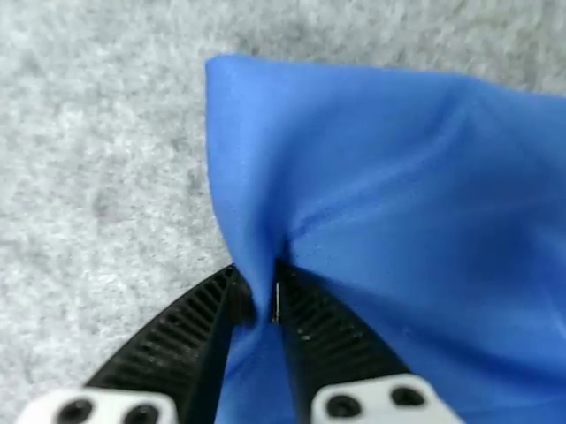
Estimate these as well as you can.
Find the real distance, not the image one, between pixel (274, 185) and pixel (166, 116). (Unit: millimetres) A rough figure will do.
33

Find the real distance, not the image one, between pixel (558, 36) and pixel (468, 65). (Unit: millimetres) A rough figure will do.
22

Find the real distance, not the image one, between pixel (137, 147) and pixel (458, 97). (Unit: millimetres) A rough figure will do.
81

